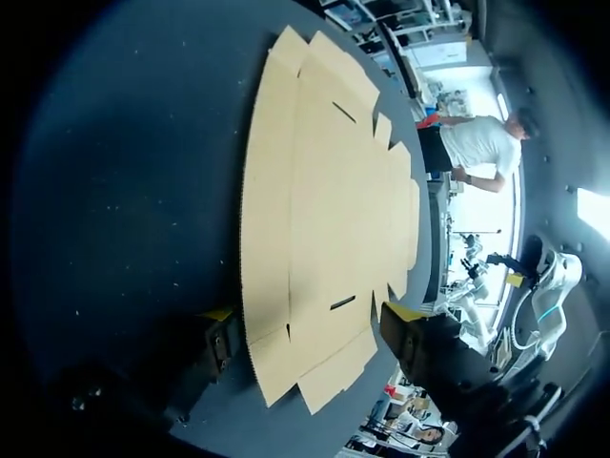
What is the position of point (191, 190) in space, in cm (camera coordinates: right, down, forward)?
(-5.8, -2.1, 8.1)

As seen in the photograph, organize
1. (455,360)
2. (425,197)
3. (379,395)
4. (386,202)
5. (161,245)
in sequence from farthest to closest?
1. (425,197)
2. (379,395)
3. (386,202)
4. (161,245)
5. (455,360)

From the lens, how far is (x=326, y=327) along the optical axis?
160 mm

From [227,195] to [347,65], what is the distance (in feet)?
0.722

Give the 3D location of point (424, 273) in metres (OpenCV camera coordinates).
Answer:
(0.353, 0.120, 0.563)

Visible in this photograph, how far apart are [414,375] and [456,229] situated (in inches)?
171.81

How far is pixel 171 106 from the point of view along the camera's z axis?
65mm

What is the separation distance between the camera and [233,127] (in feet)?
0.315

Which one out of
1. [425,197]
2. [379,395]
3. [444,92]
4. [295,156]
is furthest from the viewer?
[444,92]

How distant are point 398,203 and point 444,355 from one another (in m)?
0.296

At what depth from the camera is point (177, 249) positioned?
0.076m

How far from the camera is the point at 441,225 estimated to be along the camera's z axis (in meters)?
1.114

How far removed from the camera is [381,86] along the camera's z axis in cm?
31.0

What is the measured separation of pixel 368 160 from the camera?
0.224m

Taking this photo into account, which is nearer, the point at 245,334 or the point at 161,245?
the point at 161,245

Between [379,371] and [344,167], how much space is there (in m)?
0.340

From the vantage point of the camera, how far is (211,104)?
0.083m

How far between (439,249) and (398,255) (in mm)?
969

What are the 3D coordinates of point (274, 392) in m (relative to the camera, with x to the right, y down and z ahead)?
(-0.025, 0.098, 0.095)

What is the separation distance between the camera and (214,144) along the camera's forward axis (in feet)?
0.290

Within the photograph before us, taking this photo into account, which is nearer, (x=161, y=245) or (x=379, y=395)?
(x=161, y=245)

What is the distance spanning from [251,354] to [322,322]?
7.4 centimetres

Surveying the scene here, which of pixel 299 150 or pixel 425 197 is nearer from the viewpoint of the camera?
pixel 299 150
